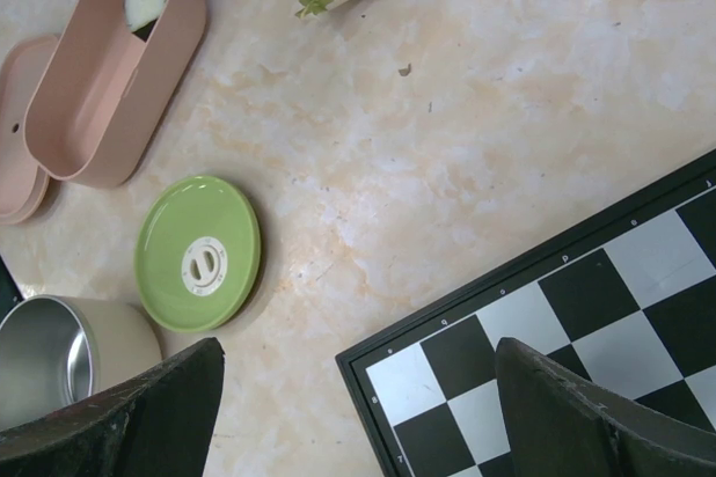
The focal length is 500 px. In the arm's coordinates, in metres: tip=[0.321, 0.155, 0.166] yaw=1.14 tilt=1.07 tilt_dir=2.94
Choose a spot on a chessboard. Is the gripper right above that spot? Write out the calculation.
Chessboard: pixel (687, 298)
Where the gripper would land: (458, 354)
Error right in the image ~ 0.109 m
Error up in the image ~ 0.025 m
Image right, in the arm's axes = (cos(yaw), sin(yaw)) = (cos(1.14), sin(1.14)) = (0.418, 0.909)
Image up, in the arm's axes = (-sin(yaw), cos(yaw)) = (-0.909, 0.418)
Move = error right * image right + error up * image up = 0.109 * (0.418, 0.909) + 0.025 * (-0.909, 0.418) = (0.023, 0.110) m
Target = tip + move = (0.321, 0.155) + (0.023, 0.110) = (0.344, 0.265) m
Length of the move = sqrt(0.023**2 + 0.110**2) = 0.112 m
Lined up (within 0.02 m)? 0.112 >= 0.02, so no
